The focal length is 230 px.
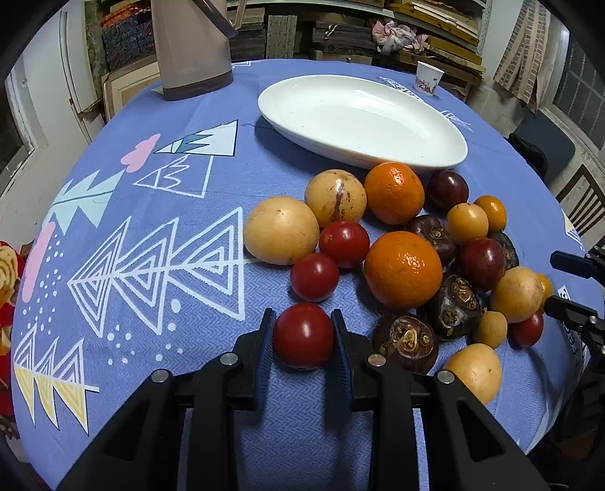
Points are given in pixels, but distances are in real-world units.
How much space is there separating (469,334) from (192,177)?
26.3 cm

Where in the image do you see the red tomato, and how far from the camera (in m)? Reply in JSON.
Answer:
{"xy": [303, 335], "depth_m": 0.100}

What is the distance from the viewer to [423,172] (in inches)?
6.90

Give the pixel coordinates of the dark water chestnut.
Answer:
(407,342)

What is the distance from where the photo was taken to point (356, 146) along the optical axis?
21.7 centimetres

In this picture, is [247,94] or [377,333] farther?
[247,94]

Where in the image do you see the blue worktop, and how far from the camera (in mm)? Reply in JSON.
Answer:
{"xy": [151, 227], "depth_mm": 160}

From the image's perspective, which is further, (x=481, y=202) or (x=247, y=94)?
(x=247, y=94)

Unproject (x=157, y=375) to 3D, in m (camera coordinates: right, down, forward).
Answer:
(-0.053, 0.043, 0.063)

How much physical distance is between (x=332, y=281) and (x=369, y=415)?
3.06 inches

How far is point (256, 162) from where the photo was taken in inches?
8.10

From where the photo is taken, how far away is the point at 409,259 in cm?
11.1

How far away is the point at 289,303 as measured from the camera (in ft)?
0.440

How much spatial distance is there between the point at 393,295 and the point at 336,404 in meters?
0.065

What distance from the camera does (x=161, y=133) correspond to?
246 millimetres

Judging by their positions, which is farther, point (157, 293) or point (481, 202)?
point (481, 202)

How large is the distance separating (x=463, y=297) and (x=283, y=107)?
10.97 inches

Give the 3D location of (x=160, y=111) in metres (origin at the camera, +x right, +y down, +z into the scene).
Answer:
(-0.258, -0.263, 0.297)

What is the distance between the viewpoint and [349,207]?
144mm

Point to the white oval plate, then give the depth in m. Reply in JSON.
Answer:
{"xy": [446, 140], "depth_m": 0.233}

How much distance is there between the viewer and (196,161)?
8.11 inches
